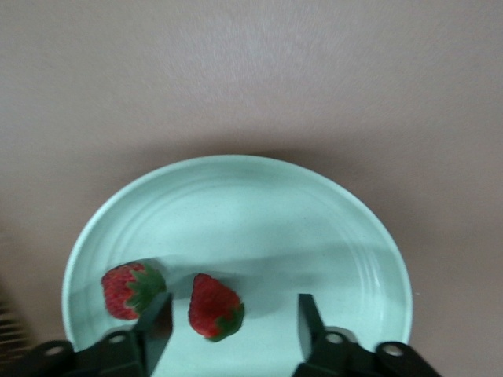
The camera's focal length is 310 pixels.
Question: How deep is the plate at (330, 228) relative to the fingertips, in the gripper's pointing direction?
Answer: Around 1.7 cm

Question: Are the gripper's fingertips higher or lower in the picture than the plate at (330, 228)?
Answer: Lower

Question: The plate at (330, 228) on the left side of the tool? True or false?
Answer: False

